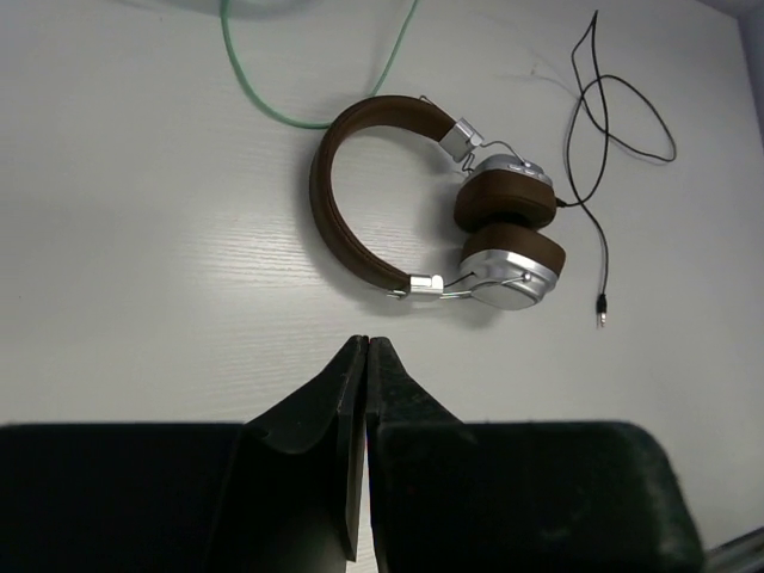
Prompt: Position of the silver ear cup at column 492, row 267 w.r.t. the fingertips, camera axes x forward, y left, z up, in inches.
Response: (7.8, -3.4, 1.4)

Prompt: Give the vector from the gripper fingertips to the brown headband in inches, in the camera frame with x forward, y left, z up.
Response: (8.7, -1.3, 6.2)

